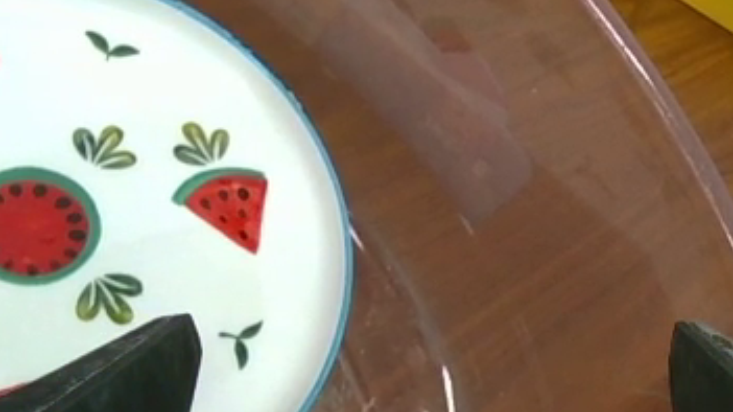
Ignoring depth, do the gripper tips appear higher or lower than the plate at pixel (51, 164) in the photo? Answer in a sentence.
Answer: In the photo, the gripper tips appear lower than the plate at pixel (51, 164).
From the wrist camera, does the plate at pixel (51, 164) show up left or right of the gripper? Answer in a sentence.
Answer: The plate at pixel (51, 164) is positioned to the gripper's left.
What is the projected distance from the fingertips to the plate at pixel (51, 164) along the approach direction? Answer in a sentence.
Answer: Projected onto the approach axis, the distance from the fingertips to the plate at pixel (51, 164) comes to 0.11 m.
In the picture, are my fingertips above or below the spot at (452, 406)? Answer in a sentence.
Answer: In the picture, the fingertips are above the spot at (452, 406).
